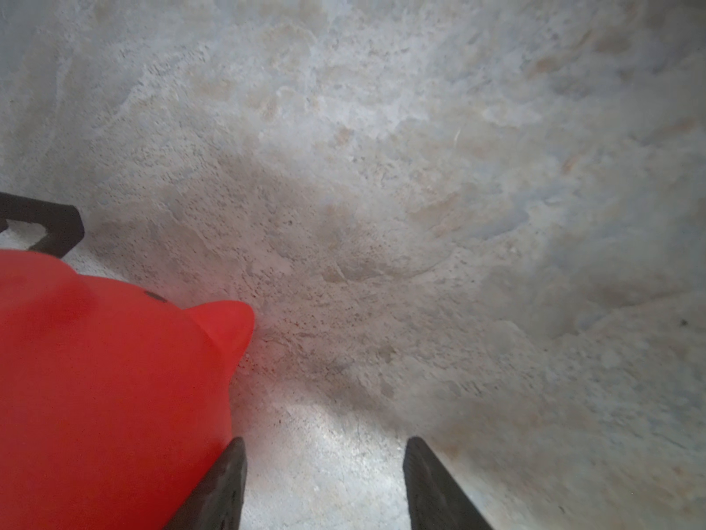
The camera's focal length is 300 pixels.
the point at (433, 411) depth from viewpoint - 0.113 m
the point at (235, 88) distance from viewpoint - 0.131 m
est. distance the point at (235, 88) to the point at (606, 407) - 0.179 m
